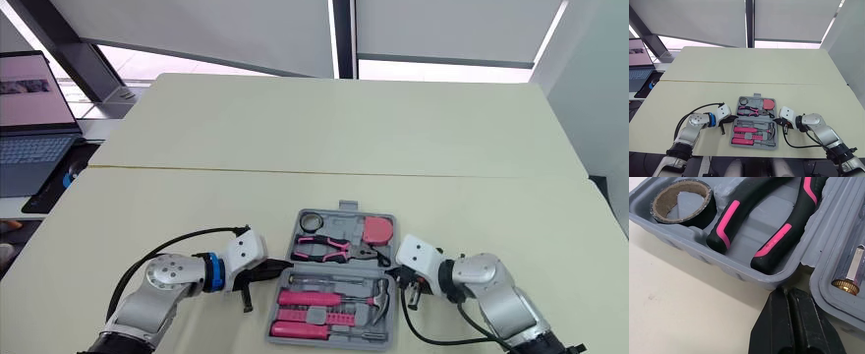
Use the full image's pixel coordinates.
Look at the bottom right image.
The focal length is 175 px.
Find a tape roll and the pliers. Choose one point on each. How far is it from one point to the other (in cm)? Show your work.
Tape roll: at (686, 218), depth ~ 10.8 cm
Pliers: at (781, 236), depth ~ 9.5 cm
Difference across the image ~ 6.0 cm
Depth difference = 10.8 - 9.5 = 1.3 cm
Straight-line distance = sqrt(difference across the image**2 + depth difference**2) = sqrt(6.0**2 + 1.3**2) = 6.1 cm
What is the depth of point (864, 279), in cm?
9.7
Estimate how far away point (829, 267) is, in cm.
8.4
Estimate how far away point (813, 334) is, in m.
0.062
